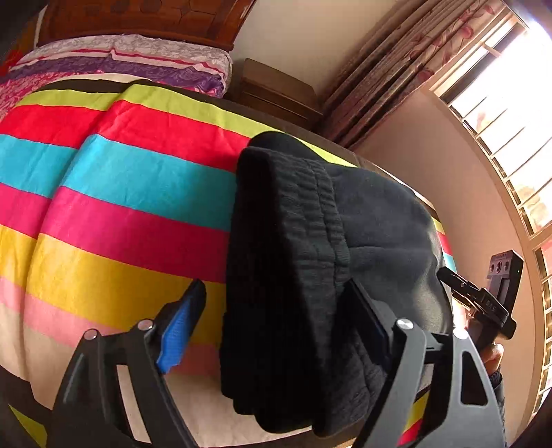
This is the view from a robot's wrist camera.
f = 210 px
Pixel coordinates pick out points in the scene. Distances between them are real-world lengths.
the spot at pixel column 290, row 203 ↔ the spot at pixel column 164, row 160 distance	0.12 m.
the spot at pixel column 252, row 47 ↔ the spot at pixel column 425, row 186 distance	1.25 m.
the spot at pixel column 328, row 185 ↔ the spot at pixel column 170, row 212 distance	0.12 m.
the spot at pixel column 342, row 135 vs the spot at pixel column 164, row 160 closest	The spot at pixel column 164, row 160.
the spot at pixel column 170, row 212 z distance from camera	0.15 m.
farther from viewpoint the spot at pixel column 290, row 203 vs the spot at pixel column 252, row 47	The spot at pixel column 252, row 47.
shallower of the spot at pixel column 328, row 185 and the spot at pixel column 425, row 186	The spot at pixel column 328, row 185.
